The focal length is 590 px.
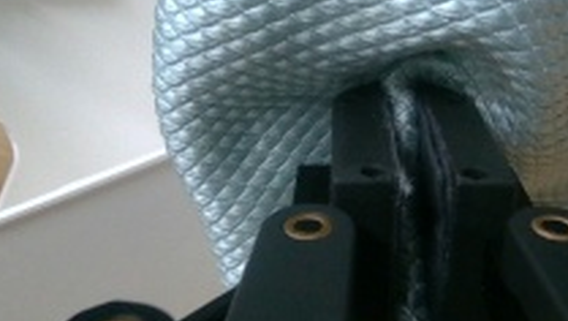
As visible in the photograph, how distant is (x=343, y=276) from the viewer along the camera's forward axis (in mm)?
64

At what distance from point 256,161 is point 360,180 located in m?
0.03

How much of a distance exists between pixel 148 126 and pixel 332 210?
10.46 inches

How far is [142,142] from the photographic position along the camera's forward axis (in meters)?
0.33

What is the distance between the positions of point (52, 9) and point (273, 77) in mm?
231

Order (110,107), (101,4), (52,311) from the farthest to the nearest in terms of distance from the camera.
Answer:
(110,107), (101,4), (52,311)

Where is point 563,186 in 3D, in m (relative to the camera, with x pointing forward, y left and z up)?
(0.111, -0.054, -0.005)

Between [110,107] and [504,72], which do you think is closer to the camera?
[504,72]

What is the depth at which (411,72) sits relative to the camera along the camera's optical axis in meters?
0.10

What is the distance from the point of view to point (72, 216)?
11.5 centimetres

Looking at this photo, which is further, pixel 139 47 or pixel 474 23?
pixel 139 47

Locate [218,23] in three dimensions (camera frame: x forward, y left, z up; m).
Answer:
(0.087, 0.009, 0.020)

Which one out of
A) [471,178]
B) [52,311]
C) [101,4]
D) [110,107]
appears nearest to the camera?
[471,178]

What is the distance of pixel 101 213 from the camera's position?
0.12 m

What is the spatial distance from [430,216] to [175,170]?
0.151ft

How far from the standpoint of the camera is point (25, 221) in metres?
0.12

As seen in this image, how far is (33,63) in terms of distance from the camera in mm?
293

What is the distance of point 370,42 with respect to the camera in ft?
0.29

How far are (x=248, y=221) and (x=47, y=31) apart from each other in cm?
22.6

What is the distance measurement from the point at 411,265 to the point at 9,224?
77mm

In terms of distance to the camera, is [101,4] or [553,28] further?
[101,4]

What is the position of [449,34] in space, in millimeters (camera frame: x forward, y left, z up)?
(86, -25, 19)

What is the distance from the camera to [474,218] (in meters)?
0.07
